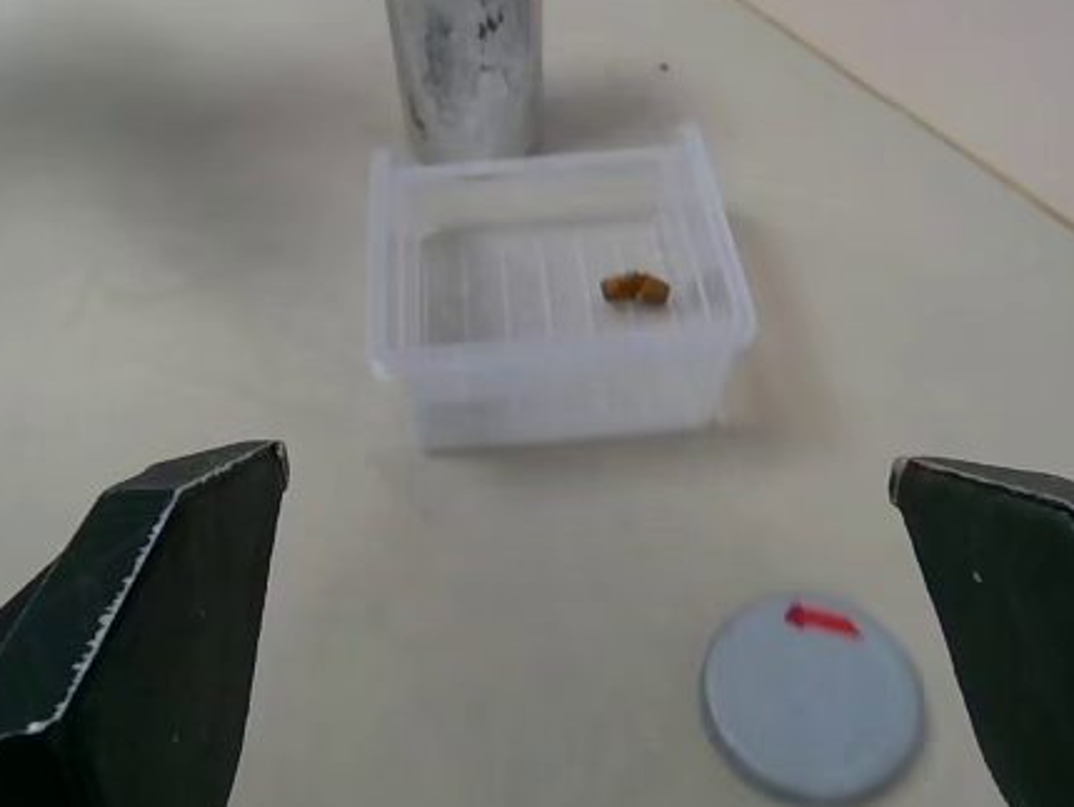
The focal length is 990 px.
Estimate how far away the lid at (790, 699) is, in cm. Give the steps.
True size ~ 5.1 cm
Edge pixels: (703, 699), (920, 699)
Apparent size = 920 - 703 = 217 px
Distance from the camera = focal length * true size / apparent size = 990 * 5.1 / 217 = 23.3 cm
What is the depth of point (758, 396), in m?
0.289
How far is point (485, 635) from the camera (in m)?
0.246
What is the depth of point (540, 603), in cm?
25.1
